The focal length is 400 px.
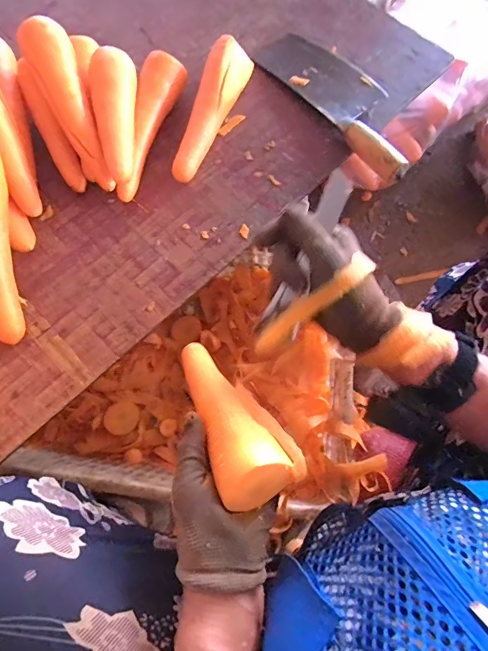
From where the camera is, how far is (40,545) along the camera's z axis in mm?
304

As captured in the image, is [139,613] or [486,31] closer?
[139,613]

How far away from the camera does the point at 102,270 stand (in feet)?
1.535

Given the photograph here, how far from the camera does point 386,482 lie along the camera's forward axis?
47.1 centimetres

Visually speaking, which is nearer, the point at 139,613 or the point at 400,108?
the point at 139,613

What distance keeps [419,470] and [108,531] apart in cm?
33.1

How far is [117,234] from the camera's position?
476 mm

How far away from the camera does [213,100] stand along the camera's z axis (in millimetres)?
472

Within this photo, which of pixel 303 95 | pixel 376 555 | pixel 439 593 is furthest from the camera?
pixel 303 95

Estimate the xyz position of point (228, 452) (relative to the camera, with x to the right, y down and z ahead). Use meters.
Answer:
(-0.013, 0.103, 0.323)

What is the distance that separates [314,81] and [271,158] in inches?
4.85

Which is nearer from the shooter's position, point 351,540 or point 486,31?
point 351,540

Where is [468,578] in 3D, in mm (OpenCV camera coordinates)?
(137, 154, 243)

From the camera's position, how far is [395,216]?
0.872 m

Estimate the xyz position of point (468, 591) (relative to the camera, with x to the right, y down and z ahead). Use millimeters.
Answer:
(133, 157, 236)

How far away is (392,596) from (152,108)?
20.96 inches

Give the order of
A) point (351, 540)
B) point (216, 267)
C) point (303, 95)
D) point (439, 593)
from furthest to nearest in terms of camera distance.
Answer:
point (303, 95) → point (216, 267) → point (351, 540) → point (439, 593)

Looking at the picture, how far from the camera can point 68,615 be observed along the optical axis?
0.288 m

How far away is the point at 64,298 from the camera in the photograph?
456mm

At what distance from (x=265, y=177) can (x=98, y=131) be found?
0.646 ft

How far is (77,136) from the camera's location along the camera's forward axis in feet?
1.461

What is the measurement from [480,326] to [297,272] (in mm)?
250

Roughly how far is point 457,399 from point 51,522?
35.0 centimetres
